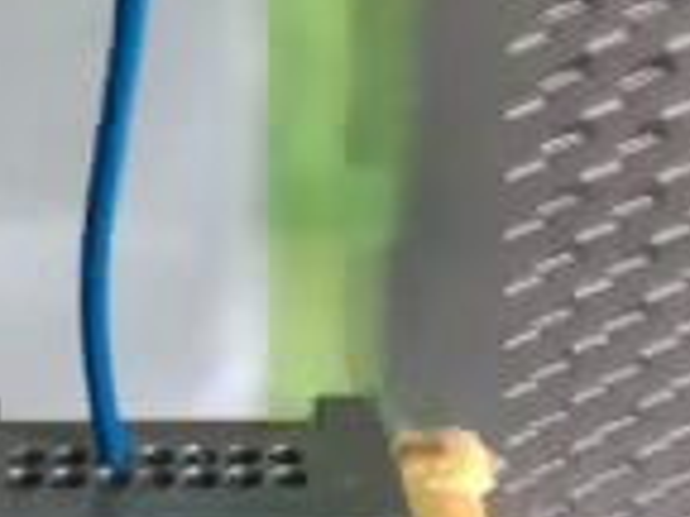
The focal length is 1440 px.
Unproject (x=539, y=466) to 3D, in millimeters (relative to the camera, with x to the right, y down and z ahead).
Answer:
(62, 68, 481)

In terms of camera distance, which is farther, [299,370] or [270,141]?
[299,370]

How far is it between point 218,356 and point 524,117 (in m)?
0.14

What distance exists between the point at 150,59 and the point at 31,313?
11.8 cm

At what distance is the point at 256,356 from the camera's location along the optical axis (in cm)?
48.0

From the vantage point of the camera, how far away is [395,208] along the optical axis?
1.435 feet

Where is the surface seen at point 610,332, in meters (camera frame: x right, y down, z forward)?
(0.078, 0.022, 0.447)

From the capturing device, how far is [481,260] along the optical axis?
44.1 cm

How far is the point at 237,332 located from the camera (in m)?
0.48

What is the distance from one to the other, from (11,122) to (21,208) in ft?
0.11

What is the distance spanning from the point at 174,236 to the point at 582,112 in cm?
13.4

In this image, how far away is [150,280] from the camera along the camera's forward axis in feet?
1.56

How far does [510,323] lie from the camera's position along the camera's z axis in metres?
0.45

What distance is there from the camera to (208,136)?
438mm

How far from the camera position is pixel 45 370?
51.2 cm

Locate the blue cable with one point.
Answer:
(122,50)

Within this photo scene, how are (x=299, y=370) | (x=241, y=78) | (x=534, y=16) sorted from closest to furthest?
(x=534, y=16) → (x=241, y=78) → (x=299, y=370)

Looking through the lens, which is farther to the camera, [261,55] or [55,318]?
[55,318]
